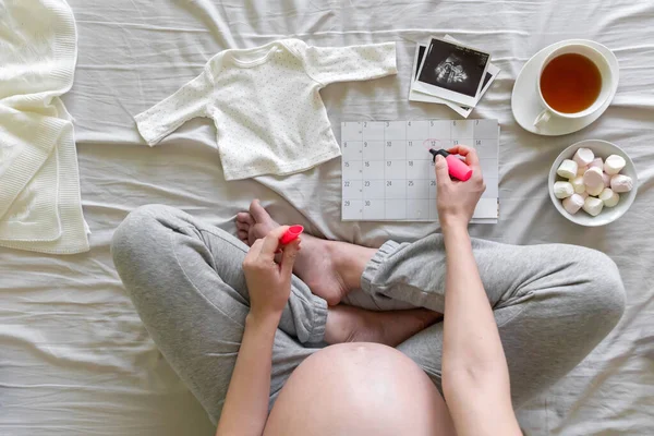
The true width of the white teacup is 4.6 inches.
From one end to the other, the calendar is roughly 10.6 inches.
The white saucer is roughly 5.7 inches across.
Along the camera's viewing axis, the white saucer is 46.9 inches out.
The true width of the white bowl is 5.6 inches.
Looking through the camera, the calendar is about 47.8 inches away.
